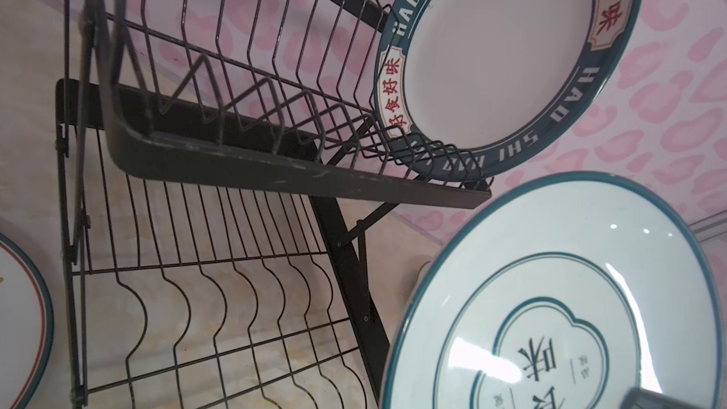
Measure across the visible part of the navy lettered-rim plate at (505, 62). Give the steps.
Real size: about 18.7 cm
Opposite edges: (375, 71), (612, 71)
Size in the image = 612 - 375 = 237 px
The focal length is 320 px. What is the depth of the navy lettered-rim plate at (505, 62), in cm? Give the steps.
Distance from the camera = focal length * real size / size in the image = 320 * 18.7 / 237 = 25.2 cm
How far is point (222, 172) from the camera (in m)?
0.119
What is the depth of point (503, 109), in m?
0.243
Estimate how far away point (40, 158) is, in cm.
30.6
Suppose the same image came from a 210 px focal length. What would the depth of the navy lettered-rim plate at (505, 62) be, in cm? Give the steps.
Distance from the camera = focal length * real size / size in the image = 210 * 18.7 / 237 = 16.6 cm
